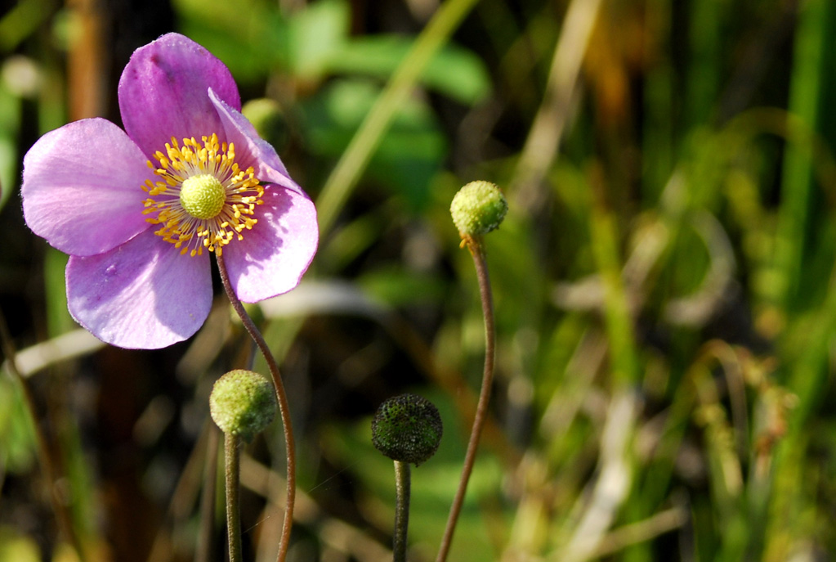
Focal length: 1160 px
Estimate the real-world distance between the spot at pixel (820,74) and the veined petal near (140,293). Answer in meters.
About 0.227 meters apart.
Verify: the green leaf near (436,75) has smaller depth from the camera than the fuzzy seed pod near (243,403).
no
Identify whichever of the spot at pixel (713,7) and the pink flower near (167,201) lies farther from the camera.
It would be the spot at pixel (713,7).
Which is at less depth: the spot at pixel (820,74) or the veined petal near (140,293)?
The nearer one is the veined petal near (140,293).
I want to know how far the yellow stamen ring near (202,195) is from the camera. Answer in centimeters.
Approximately 20.5 centimeters.
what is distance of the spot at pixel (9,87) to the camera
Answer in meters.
0.338 meters, roughly.
